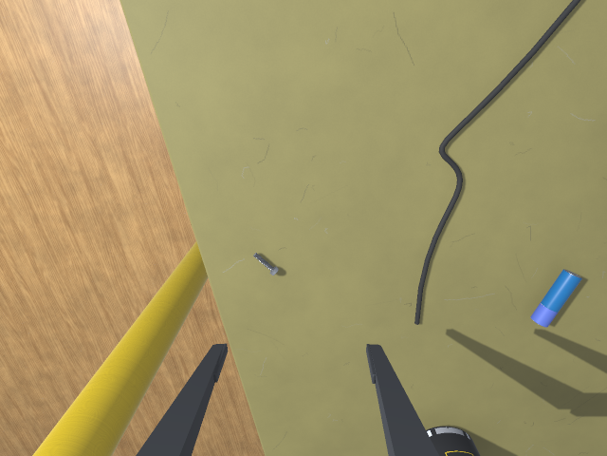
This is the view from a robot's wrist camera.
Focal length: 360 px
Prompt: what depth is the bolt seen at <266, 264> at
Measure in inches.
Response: 12

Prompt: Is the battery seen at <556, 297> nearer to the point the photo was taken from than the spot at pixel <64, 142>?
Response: yep

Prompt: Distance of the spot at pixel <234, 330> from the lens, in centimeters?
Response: 32

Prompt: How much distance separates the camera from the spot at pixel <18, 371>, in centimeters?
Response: 134

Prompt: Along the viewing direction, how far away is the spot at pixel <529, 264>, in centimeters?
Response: 30

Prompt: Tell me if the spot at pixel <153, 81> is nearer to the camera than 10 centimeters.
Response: nope

